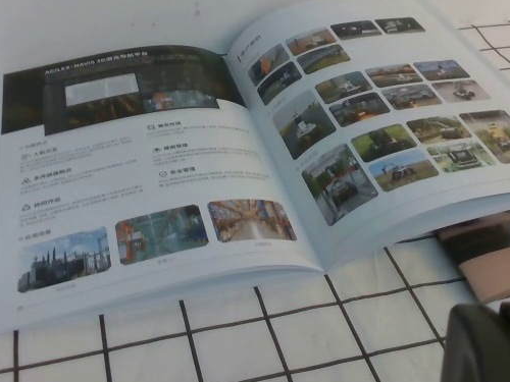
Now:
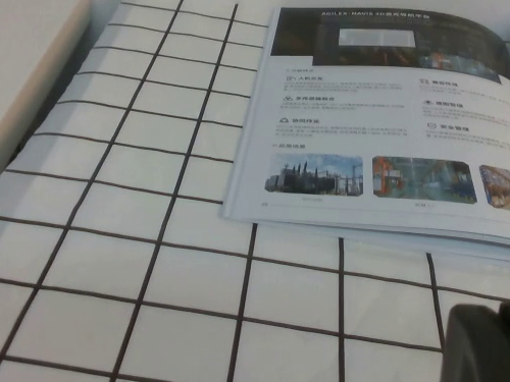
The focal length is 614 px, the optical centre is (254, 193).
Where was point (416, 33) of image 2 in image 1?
[137, 74]
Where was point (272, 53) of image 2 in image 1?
[3, 131]
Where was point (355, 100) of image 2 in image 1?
[91, 165]
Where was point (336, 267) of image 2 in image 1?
[100, 347]
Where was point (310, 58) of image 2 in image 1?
[41, 128]
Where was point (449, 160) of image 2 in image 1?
[181, 206]
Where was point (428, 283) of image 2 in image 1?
[184, 330]
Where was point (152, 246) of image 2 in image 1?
out of view
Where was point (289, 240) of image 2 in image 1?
[51, 337]
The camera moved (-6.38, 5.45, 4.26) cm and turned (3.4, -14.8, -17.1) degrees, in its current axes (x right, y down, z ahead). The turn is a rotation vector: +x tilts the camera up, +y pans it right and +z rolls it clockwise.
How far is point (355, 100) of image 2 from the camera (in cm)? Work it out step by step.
Match in image 1: (91, 165)
Lens distortion: small
With the camera's turn undone = (91, 165) rotated by (-3.4, 14.8, 17.1) degrees = (261, 179)
Shift in x = 261 − 355 = -94 px
Pixels from centre = 261 − 254 = 7 px
Depth = (focal length × move right − pixels from centre × move ahead) / shift = (614 × (-6.38) − 7 × 4.26) / (-94) = (-3917.32 − 29.82) / (-94) = -3947.14 / (-94) = 42.0 cm
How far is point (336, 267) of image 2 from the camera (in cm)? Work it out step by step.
Match in image 1: (100, 347)
Lens distortion: small
With the camera's turn undone = (100, 347) rotated by (-3.4, 14.8, 17.1) degrees = (216, 351)
Shift in x = 216 − 336 = -120 px
Pixels from centre = 216 − 254 = -38 px
Depth = (focal length × move right − pixels from centre × move ahead) / shift = (614 × (-6.38) − (-38) × 4.26) / (-120) = (-3917.32 − (-161.88)) / (-120) = -3755.44 / (-120) = 31.3 cm
